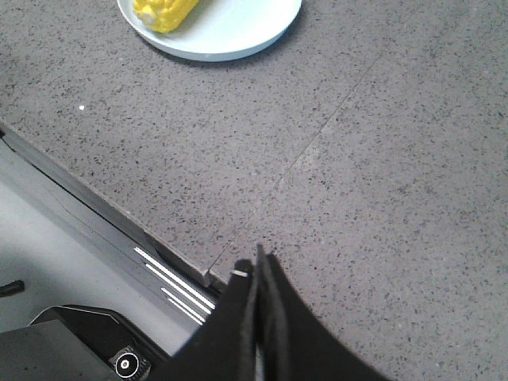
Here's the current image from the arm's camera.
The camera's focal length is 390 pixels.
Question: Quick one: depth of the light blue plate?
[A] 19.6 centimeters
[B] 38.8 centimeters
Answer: B

